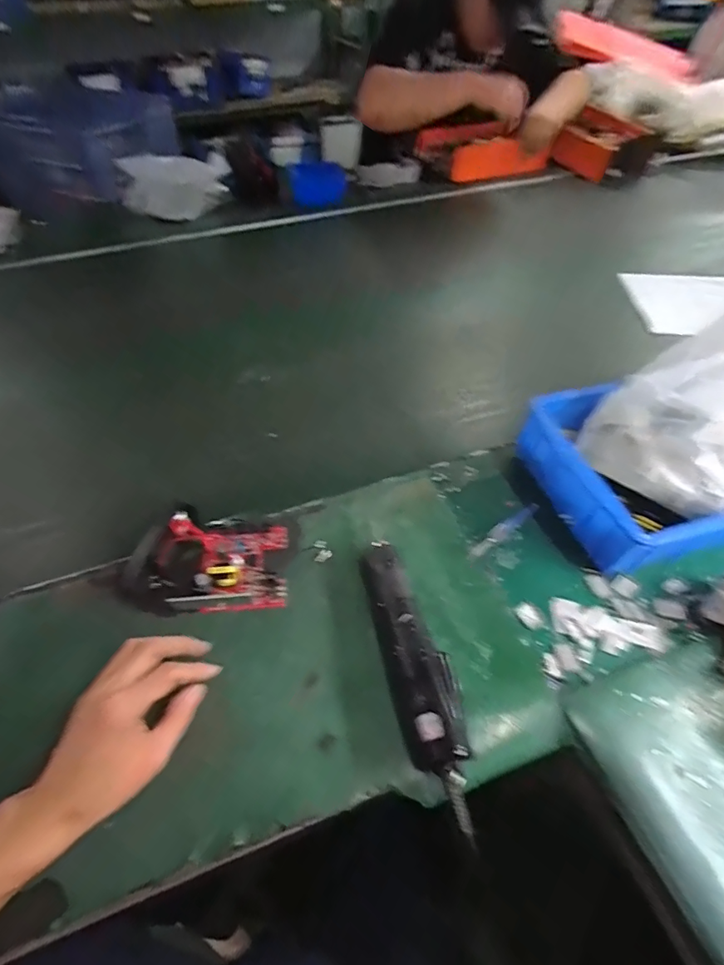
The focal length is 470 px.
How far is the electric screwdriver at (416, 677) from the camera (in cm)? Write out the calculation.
Edge pixels: (393, 548), (469, 846)
Real size across the view: about 27.3 cm
Size in the image = sqrt((469 - 393)^2 + (846 - 548)^2) = 308 px
Distance from the camera = focal length * real size / size in the image = 470 * 27.3 / 308 = 41.7 cm
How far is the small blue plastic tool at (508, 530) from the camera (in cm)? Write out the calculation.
Edge pixels: (469, 556), (538, 505)
Real size across the view: about 9.6 cm
Size in the image = sqrt((538 - 469)^2 + (556 - 505)^2) = 86 px
Distance from the camera = focal length * real size / size in the image = 470 * 9.6 / 86 = 52.5 cm
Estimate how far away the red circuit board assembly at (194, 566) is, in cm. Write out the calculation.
Edge pixels: (122, 572), (286, 582)
Real size across the view: about 16.9 cm
Size in the image = sqrt((286 - 122)^2 + (582 - 572)^2) = 164 px
Distance from the camera = focal length * real size / size in the image = 470 * 16.9 / 164 = 48.4 cm
